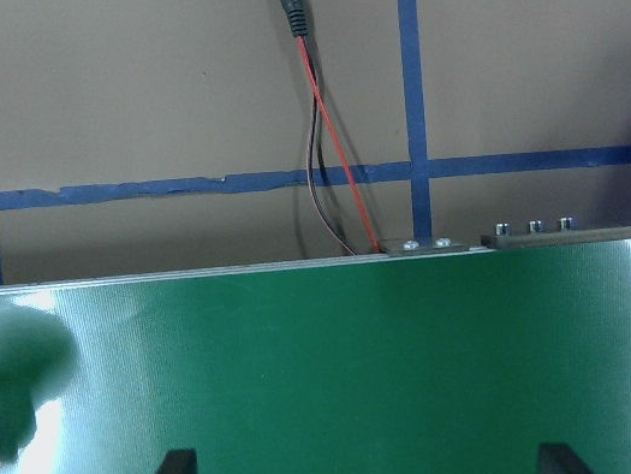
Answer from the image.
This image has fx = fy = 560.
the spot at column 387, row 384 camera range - 24.1 centimetres
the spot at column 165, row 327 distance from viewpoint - 24.0 centimetres
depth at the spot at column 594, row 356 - 24.0 centimetres
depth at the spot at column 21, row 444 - 24.3 centimetres
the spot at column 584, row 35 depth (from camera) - 30.1 centimetres
